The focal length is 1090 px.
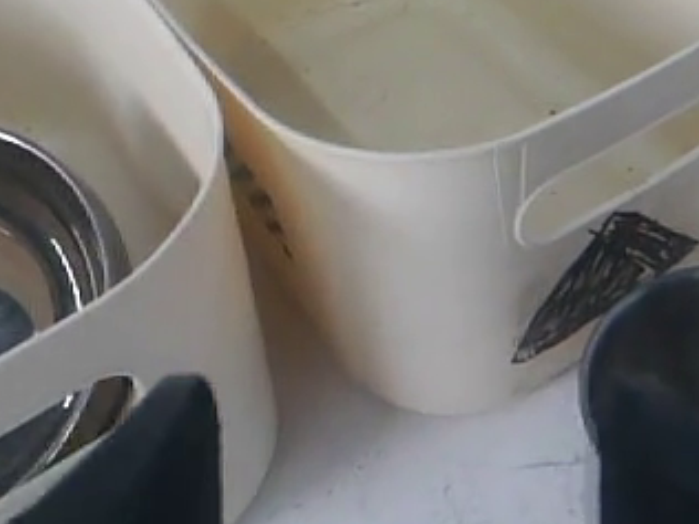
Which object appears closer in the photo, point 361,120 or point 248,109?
point 248,109

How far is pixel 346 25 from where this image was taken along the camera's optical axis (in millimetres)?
506

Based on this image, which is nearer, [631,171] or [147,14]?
[147,14]

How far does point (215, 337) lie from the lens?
0.282m

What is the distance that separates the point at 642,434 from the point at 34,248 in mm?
257

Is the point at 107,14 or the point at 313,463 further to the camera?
the point at 313,463

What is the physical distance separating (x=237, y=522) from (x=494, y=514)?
0.082 meters

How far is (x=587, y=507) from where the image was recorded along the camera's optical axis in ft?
1.134

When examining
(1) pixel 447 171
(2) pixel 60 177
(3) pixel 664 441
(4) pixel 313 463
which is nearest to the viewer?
(3) pixel 664 441

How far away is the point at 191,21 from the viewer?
1.565 feet

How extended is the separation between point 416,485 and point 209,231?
141mm

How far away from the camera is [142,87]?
0.341 metres

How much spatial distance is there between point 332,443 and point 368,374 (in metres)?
0.030

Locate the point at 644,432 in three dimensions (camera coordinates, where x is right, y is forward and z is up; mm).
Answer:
(27, 102, -16)

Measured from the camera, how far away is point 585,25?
0.439m

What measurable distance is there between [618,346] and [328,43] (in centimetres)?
24.4

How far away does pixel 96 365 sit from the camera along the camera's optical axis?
250mm

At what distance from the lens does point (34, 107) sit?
0.462 m

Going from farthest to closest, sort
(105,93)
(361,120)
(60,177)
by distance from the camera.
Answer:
(361,120)
(105,93)
(60,177)

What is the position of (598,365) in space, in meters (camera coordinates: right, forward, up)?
(0.068, 0.299, -0.028)

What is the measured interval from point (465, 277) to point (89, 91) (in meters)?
0.201

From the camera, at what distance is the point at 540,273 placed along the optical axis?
0.309 meters

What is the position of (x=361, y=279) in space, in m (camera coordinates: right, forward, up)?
(0.003, 0.308, -0.005)
